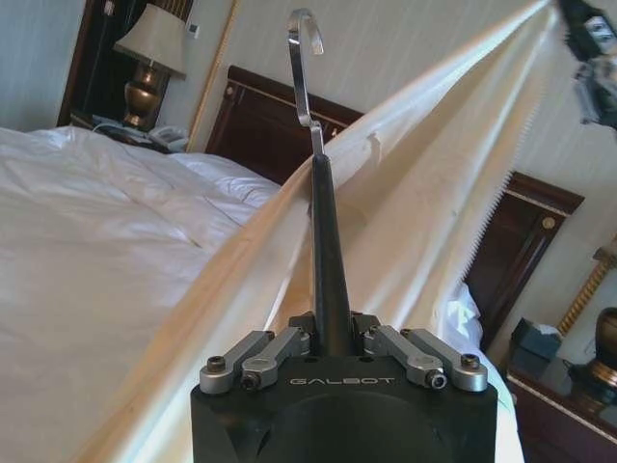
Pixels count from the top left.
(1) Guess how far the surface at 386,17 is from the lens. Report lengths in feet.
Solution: 6 ft
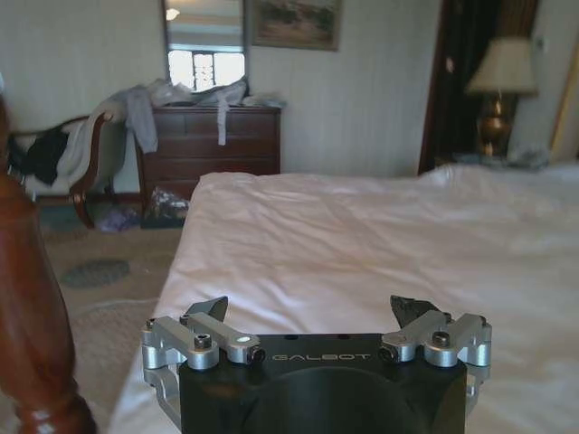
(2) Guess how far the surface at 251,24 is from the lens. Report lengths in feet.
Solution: 10 ft
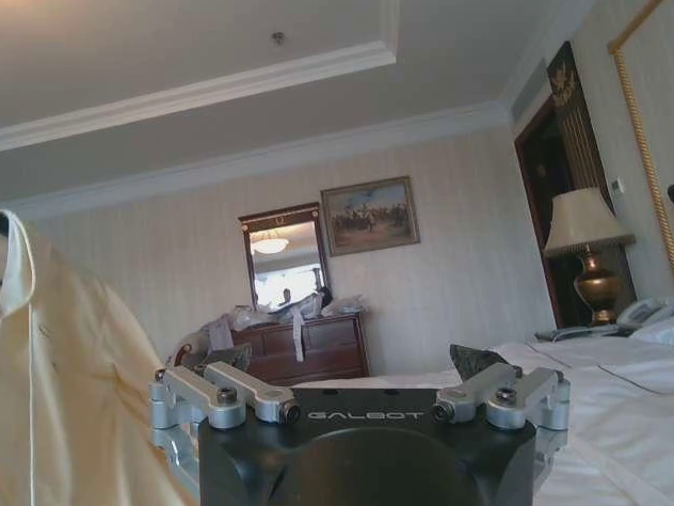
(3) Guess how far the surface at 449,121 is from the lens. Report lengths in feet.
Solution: 12 ft
